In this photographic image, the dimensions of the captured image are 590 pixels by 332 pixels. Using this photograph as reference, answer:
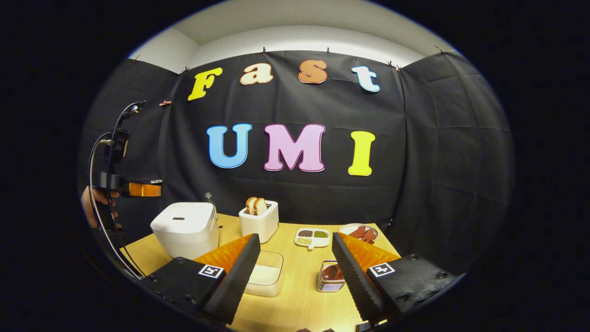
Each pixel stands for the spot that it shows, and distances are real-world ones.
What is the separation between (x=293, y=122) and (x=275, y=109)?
0.462 feet

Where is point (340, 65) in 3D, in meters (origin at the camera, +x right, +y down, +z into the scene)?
(0.327, -0.857, 0.781)

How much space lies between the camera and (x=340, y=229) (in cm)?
65.7

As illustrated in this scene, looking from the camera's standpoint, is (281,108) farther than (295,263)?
Yes

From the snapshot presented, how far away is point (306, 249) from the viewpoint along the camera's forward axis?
1.761ft

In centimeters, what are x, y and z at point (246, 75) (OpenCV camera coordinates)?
(-33.8, -73.1, 77.4)

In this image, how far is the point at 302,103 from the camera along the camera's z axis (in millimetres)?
808

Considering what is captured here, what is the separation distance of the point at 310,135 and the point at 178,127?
899mm

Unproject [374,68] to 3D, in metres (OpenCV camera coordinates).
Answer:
(0.633, -0.929, 0.781)

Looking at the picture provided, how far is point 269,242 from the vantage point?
58.0 cm

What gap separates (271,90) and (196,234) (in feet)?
3.03

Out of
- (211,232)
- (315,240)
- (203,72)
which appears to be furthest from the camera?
(203,72)

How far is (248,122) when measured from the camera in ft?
2.67

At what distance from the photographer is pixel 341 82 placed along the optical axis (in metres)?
0.80

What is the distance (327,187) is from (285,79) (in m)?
0.82

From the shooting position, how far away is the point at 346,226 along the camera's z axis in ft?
2.26

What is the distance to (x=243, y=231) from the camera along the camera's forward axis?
563 mm

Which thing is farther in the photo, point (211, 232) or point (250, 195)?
point (250, 195)

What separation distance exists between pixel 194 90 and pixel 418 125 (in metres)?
1.65

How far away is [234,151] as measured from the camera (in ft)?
2.71

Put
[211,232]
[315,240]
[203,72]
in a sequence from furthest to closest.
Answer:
1. [203,72]
2. [315,240]
3. [211,232]

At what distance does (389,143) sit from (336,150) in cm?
39.3

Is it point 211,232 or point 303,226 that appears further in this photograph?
point 303,226
